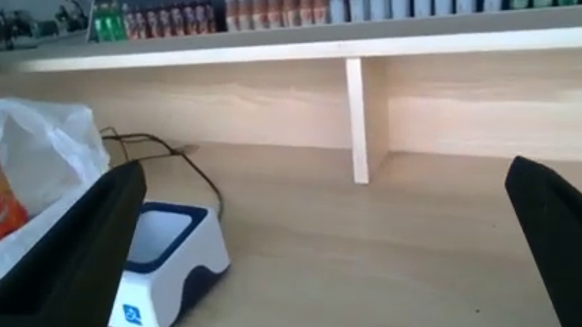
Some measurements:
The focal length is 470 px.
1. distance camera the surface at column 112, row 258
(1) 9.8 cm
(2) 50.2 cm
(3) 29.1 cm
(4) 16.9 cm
1
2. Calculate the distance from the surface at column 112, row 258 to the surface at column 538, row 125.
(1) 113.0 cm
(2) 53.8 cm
2
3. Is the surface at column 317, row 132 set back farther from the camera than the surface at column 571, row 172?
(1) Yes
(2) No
1
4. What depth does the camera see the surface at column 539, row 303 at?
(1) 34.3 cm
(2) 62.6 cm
1
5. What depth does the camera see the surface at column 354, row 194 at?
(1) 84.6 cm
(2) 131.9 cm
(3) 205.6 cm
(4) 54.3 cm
4
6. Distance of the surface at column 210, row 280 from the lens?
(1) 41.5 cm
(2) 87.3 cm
1
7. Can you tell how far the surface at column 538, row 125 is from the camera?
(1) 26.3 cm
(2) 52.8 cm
2
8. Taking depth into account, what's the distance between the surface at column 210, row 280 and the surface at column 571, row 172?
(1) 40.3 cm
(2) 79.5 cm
1
